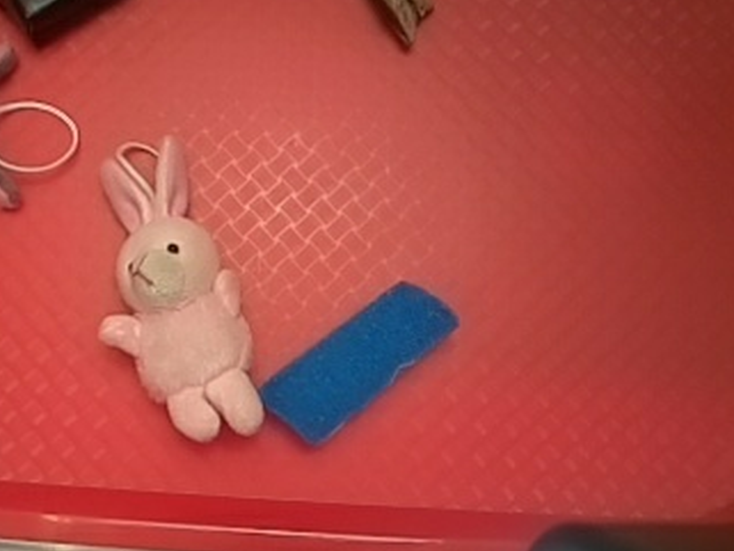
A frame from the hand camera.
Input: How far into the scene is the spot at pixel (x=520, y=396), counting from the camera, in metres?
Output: approx. 0.290 m
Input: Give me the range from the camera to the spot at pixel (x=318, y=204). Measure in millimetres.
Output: approx. 287 mm
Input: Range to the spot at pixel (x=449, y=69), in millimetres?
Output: approx. 304 mm
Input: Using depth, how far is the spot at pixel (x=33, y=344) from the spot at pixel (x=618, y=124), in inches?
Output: approx. 9.4 in
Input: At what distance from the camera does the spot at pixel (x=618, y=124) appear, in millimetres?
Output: approx. 313 mm
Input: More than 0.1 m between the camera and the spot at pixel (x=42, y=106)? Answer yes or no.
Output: yes
